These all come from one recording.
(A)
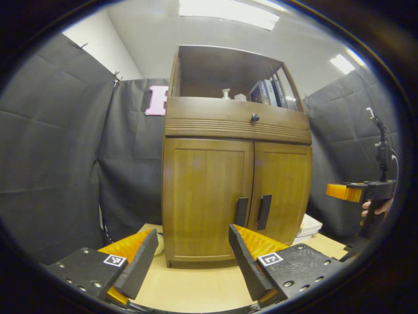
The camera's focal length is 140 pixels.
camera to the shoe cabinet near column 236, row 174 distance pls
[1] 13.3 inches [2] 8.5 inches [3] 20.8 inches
1
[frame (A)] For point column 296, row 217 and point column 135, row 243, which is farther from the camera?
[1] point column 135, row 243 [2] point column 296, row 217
2
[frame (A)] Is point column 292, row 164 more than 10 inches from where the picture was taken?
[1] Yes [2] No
1
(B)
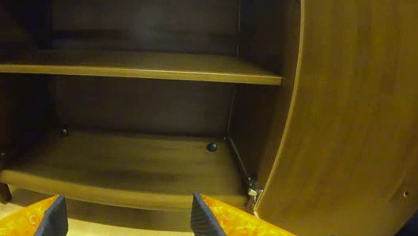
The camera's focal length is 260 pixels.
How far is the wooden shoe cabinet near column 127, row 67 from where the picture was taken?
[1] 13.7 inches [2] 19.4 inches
1
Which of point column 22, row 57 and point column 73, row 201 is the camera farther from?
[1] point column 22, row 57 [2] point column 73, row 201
2
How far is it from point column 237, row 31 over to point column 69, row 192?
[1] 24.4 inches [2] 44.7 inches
1
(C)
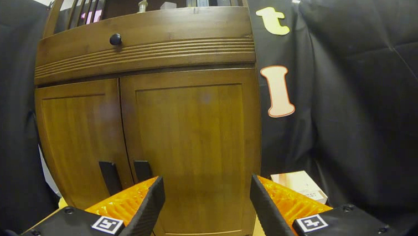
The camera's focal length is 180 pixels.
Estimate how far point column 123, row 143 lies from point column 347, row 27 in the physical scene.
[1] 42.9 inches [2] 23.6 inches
1
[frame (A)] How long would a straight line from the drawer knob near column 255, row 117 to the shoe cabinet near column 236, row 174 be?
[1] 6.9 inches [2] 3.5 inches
1
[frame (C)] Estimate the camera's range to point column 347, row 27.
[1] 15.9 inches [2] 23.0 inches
2
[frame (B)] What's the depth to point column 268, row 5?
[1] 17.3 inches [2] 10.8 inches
1
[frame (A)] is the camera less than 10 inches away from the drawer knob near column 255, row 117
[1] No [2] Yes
1
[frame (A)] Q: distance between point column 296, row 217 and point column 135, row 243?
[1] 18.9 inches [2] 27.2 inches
1
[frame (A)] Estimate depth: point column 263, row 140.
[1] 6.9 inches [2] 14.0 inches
2
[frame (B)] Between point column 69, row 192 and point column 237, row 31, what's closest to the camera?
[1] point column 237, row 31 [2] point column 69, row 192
2
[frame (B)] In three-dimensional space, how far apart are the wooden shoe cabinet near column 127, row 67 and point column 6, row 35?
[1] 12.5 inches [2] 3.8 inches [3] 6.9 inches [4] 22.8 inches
1
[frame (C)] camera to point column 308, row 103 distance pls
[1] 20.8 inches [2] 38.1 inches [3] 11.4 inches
2
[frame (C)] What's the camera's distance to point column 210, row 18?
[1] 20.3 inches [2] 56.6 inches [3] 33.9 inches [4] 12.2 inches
4
